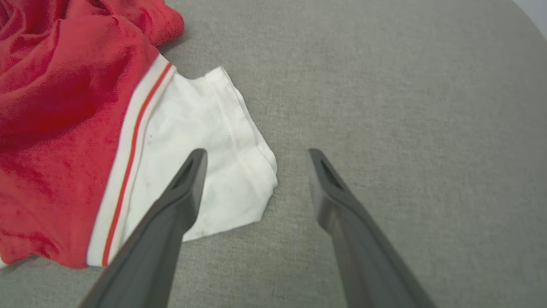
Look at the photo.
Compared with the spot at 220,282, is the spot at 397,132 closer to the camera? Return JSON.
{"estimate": false}
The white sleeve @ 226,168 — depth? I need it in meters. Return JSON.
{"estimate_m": 0.170}
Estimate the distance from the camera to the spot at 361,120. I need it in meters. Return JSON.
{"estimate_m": 0.209}
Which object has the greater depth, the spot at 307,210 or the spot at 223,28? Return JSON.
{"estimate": "spot at 223,28"}
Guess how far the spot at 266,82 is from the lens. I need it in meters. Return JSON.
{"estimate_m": 0.215}
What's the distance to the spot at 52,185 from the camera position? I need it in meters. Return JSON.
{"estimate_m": 0.162}
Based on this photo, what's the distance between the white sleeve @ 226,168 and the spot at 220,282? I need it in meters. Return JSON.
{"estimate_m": 0.074}
